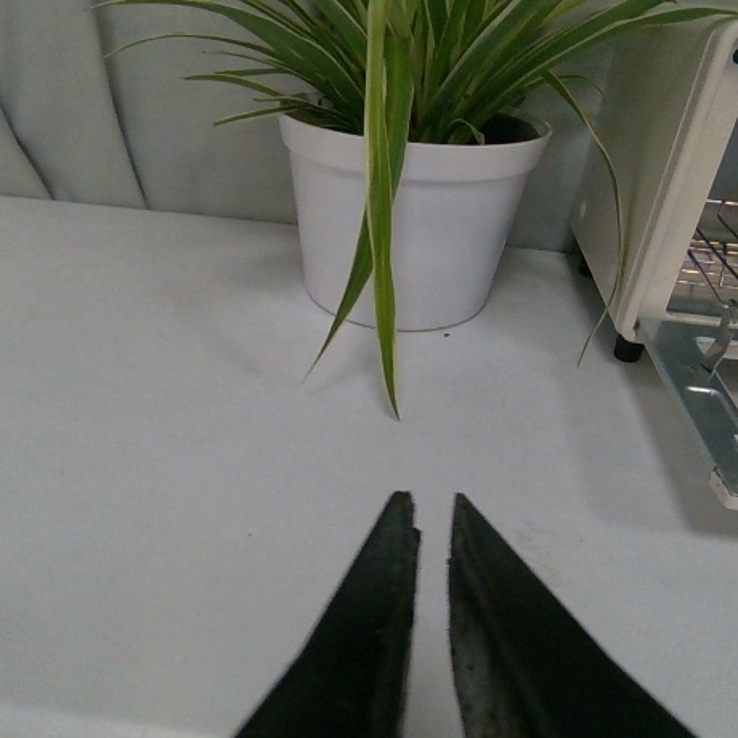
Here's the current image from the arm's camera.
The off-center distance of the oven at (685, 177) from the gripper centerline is 166 mm right.
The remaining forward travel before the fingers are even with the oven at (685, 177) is 278 mm.
